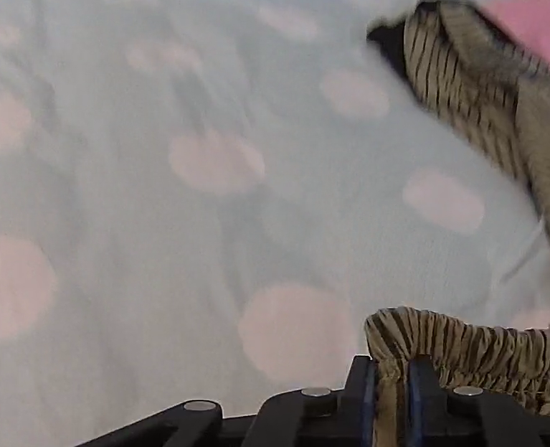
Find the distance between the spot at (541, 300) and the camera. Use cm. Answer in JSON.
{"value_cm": 36.2}
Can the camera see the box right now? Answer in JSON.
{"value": false}
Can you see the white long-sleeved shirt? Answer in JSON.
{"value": false}
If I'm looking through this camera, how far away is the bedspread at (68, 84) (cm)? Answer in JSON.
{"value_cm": 42.1}
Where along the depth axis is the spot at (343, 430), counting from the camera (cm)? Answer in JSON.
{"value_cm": 9.4}
